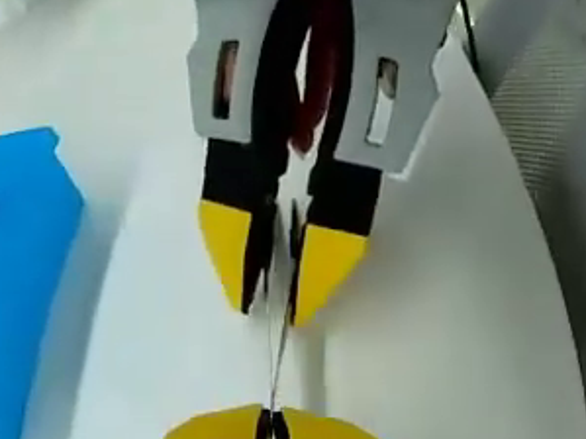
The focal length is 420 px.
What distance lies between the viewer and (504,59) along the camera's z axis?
0.833 feet

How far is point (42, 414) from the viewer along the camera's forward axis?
15.0cm

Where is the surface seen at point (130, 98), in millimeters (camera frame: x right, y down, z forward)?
(-122, -90, 285)

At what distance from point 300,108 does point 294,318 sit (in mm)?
79

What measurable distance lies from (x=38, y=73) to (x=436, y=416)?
1.435ft

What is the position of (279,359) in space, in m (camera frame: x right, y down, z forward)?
(-0.005, 0.056, 0.160)

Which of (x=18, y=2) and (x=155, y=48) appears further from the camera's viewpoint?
(x=18, y=2)

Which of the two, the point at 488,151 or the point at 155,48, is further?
the point at 155,48

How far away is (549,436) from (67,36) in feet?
1.757

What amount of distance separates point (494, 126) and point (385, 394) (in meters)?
0.171

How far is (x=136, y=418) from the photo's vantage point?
0.149 metres

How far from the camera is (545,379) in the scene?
0.139 metres

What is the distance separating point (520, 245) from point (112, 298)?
0.197 meters

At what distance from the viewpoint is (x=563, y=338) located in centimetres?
14.7

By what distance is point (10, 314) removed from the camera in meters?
0.149

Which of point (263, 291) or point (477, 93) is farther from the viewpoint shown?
point (477, 93)

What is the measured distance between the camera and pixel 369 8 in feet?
0.352

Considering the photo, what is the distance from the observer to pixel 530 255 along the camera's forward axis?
17.3cm

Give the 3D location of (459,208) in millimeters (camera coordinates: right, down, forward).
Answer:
(83, -5, 194)

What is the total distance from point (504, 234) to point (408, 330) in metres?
0.070

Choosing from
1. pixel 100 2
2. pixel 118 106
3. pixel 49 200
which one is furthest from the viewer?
pixel 100 2

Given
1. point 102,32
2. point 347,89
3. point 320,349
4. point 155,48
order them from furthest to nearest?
point 102,32 → point 155,48 → point 320,349 → point 347,89

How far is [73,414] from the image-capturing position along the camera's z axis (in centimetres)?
15.0
